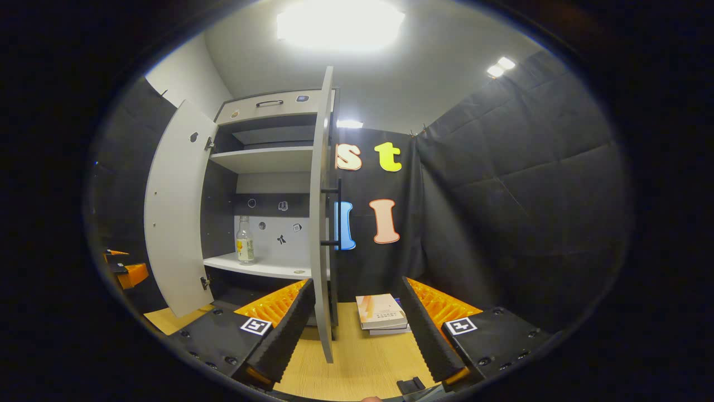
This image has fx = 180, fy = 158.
1. Given pixel column 457, row 85 and pixel column 437, row 255, return the one closer to the camera.
Pixel column 437, row 255.
2. Where in the image do you see a bottle, and how far from the camera (in m)? If it isn't there, say "not visible".
column 244, row 240, 0.501 metres
3. Find out if pixel column 414, row 218 is farther than 2 metres from the camera
No.
